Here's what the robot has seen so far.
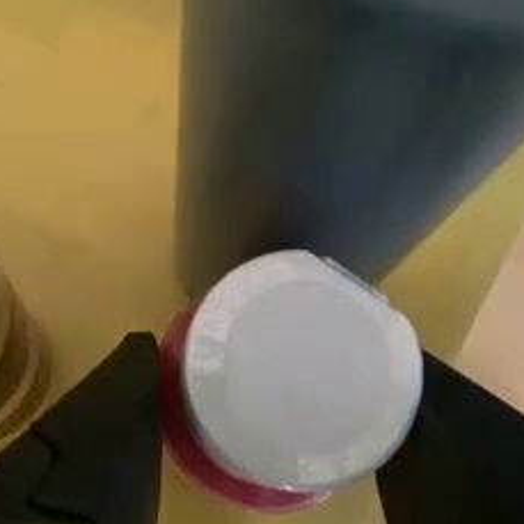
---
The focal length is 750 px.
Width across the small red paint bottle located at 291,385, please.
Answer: 27 mm
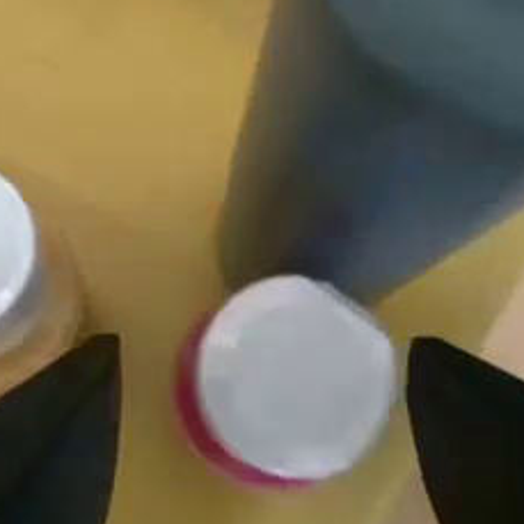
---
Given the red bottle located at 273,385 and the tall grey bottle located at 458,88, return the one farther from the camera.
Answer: the red bottle
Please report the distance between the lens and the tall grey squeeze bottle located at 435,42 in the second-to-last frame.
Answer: 61 mm
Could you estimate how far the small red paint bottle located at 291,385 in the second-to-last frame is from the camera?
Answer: 82 mm
